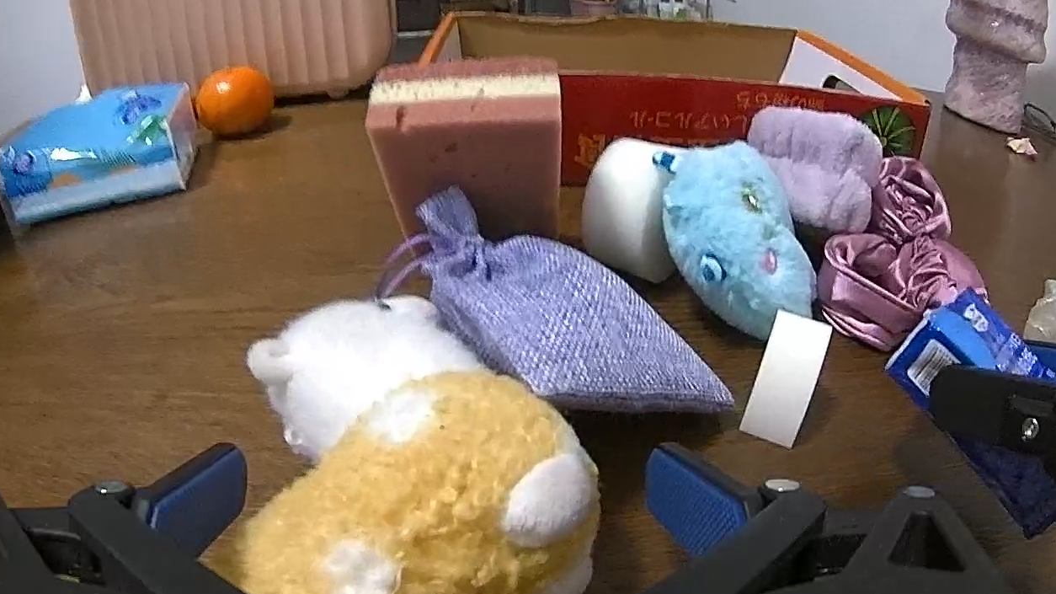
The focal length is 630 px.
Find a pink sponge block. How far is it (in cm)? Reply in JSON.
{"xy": [477, 127], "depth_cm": 21.6}
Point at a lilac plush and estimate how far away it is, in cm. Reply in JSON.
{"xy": [823, 157], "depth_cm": 24.1}
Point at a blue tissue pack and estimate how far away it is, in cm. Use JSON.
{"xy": [116, 147], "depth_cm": 36.2}
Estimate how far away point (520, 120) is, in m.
0.21
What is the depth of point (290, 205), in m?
0.36
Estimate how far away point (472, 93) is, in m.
0.21
